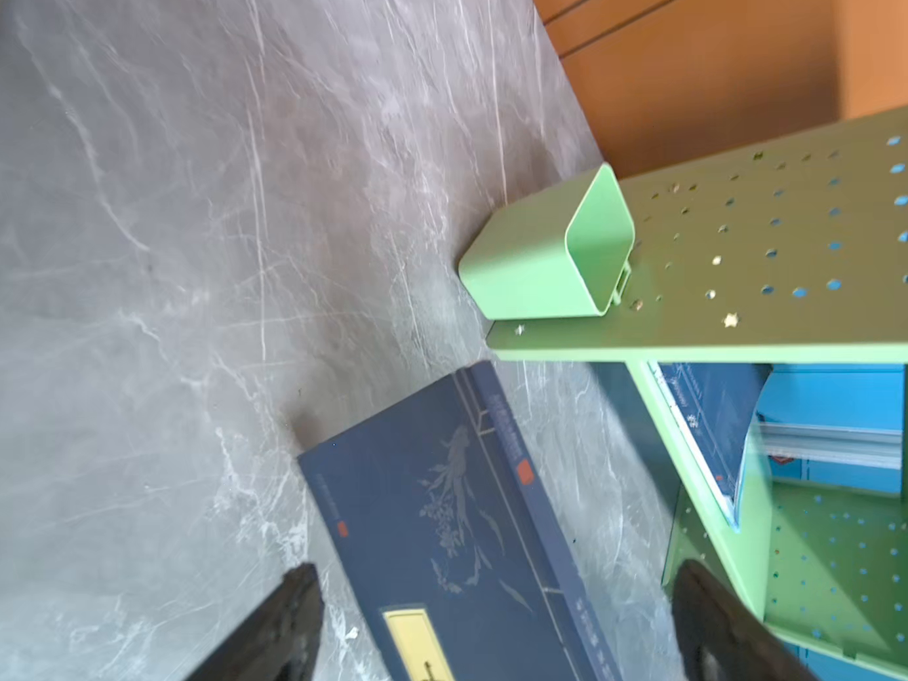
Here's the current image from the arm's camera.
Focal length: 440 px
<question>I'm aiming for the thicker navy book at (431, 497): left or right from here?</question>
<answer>left</answer>
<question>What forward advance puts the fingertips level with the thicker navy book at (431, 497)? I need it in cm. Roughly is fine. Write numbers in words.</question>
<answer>six centimetres</answer>
